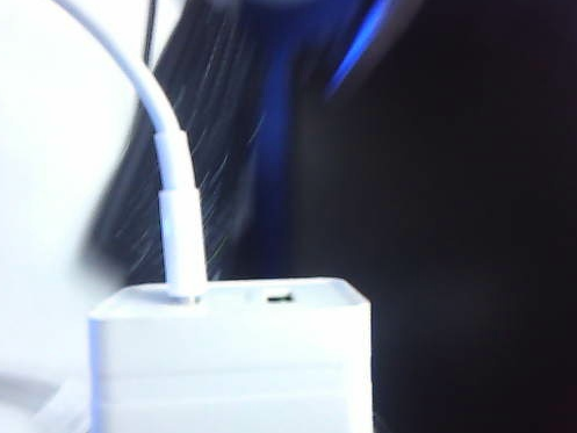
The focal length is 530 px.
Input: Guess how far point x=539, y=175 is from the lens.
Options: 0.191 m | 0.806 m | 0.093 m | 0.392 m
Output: 0.392 m
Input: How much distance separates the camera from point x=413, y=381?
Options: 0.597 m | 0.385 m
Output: 0.385 m
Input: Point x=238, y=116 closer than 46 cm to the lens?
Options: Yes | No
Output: No
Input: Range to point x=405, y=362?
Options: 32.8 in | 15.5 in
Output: 15.5 in
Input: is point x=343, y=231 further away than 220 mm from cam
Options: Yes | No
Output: Yes
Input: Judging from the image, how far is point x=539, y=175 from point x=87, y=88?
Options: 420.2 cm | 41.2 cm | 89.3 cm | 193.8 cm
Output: 41.2 cm
